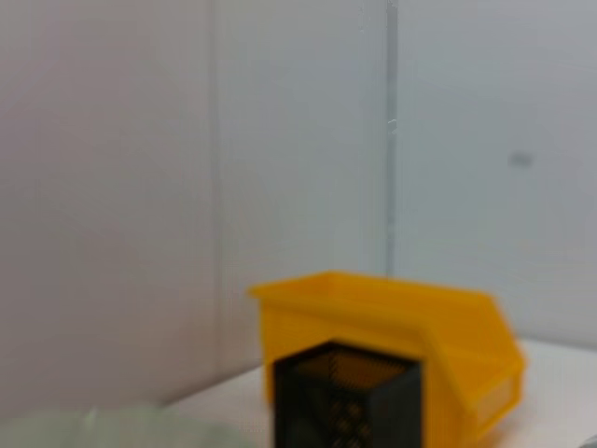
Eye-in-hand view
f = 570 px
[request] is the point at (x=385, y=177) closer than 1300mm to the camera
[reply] Yes
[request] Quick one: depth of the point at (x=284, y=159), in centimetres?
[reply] 69.9cm
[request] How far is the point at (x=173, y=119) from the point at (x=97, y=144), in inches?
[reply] 3.5in
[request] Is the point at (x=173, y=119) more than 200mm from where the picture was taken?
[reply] Yes
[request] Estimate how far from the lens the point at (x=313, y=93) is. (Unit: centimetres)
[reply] 74.4cm
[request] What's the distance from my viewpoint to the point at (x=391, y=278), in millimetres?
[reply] 935mm
